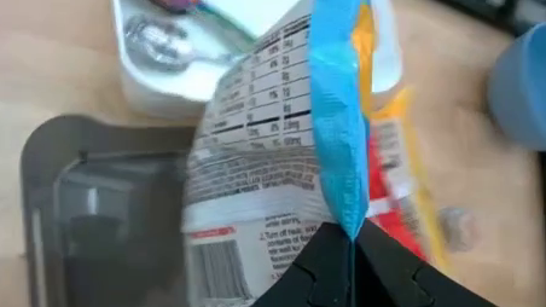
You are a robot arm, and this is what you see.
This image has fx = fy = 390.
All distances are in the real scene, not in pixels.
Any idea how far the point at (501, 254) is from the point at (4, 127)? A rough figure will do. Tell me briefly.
About 48 cm apart.
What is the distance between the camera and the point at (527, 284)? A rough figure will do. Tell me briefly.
I'd estimate 44 cm.
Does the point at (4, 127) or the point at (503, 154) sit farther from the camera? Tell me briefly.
The point at (503, 154), it's more distant.
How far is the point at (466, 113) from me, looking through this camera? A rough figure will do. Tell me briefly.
About 44 cm from the camera.
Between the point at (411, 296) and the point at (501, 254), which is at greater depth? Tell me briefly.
The point at (501, 254) is farther.
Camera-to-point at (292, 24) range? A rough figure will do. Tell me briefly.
That's 11 cm.
